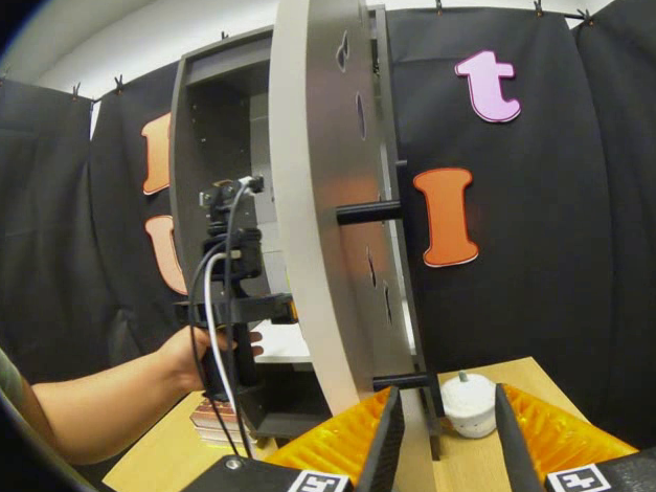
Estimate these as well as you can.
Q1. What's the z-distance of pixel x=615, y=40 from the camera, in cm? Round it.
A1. 60

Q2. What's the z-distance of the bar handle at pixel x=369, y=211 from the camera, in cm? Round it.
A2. 16

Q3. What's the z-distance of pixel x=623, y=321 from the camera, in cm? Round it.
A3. 79

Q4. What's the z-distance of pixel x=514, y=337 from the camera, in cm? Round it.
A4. 89

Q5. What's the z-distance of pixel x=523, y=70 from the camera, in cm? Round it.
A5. 78

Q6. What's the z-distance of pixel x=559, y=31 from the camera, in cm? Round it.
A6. 73

